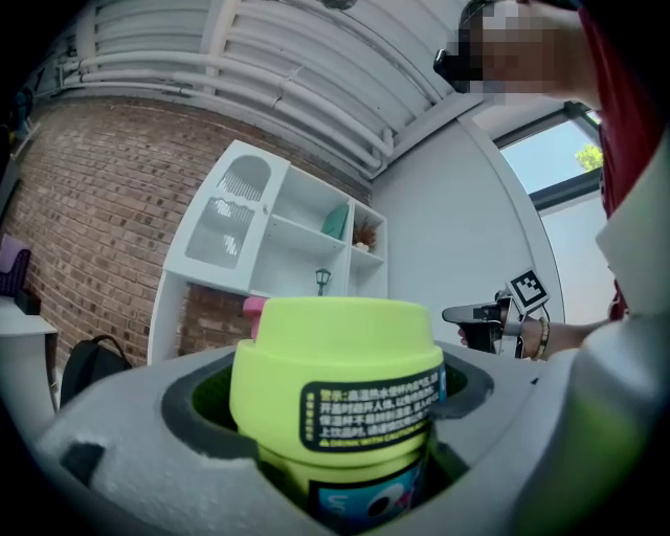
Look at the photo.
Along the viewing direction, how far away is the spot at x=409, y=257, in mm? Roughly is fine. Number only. 1037
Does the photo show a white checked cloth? No.
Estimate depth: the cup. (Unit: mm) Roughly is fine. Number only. 50
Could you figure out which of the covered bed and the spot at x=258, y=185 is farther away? Not found.
